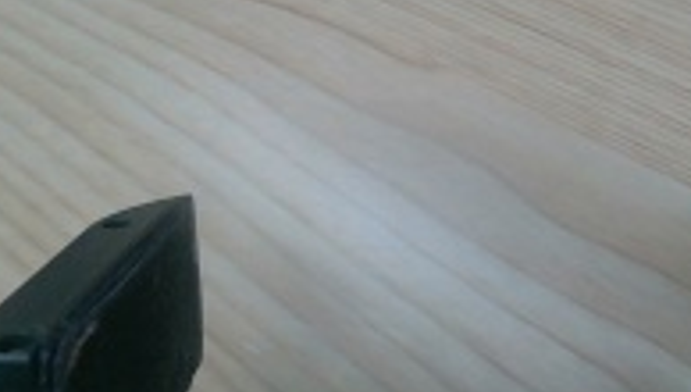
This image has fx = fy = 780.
Operator: Find out if point (94, 169) is farther than 10cm from the camera
Return a boolean.
Robot: True
Operator: i need the depth for point (162, 336)
I need it in centimetres. Just the number.
Robot: 8.7
Operator: which is deeper point (550, 283) or point (19, 258)
Robot: point (19, 258)
Operator: Compute the depth of point (83, 162) in camera coordinates. I need it in centimetres. Just the number.
Robot: 16.2
Operator: Compare point (101, 90) with point (443, 297): which one is closer to the camera?
Robot: point (443, 297)
